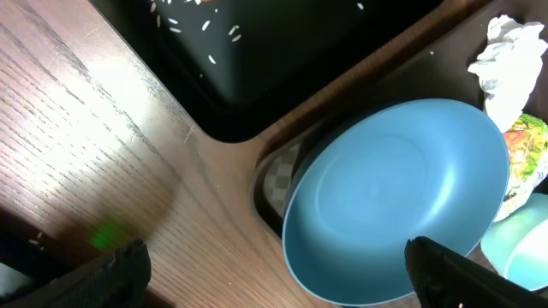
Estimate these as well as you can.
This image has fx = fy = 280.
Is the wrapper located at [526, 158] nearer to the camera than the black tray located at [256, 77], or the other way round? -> the black tray
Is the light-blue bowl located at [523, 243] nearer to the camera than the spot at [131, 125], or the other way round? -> the spot at [131, 125]
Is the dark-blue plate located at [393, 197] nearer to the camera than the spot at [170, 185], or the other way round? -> the spot at [170, 185]
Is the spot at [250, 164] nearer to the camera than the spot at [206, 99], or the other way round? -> the spot at [206, 99]
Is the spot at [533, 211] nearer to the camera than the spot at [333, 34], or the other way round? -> the spot at [333, 34]
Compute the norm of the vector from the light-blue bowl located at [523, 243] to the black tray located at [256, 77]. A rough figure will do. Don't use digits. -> thirty-one centimetres
